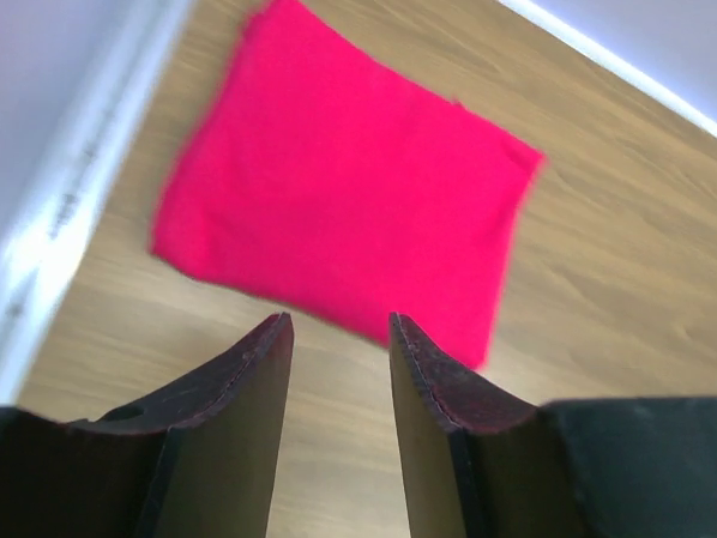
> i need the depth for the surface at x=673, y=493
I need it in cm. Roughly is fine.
The depth is 3 cm.
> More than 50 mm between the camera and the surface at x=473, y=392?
yes
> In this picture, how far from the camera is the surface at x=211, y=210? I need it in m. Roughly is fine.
Somewhere near 0.32 m.
